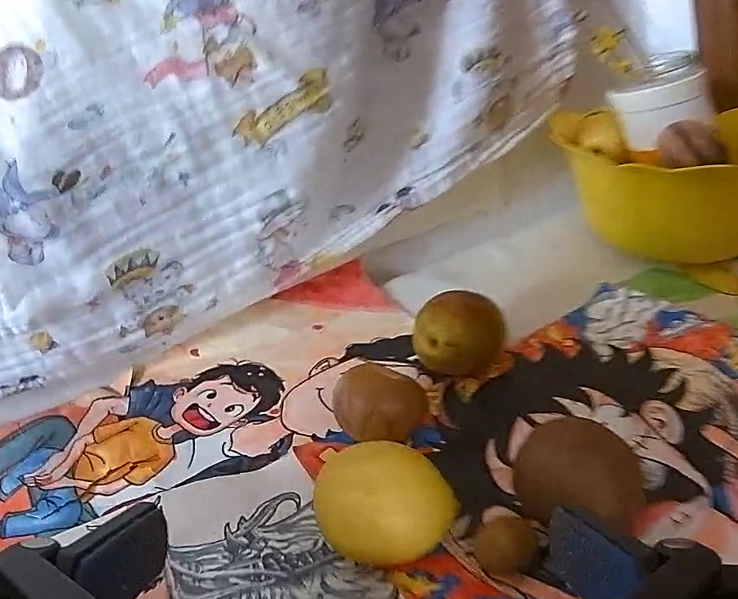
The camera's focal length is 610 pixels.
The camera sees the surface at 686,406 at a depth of 31.1 centimeters.
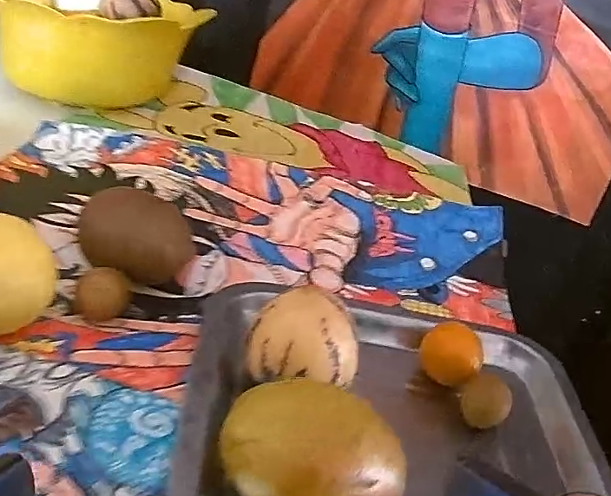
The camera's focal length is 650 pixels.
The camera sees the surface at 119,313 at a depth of 30.2 centimeters.
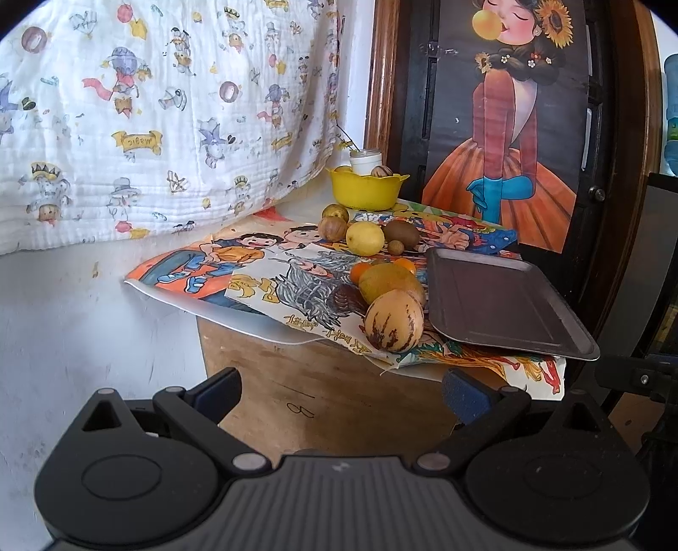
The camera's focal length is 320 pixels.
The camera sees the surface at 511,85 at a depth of 79.9 centimeters.
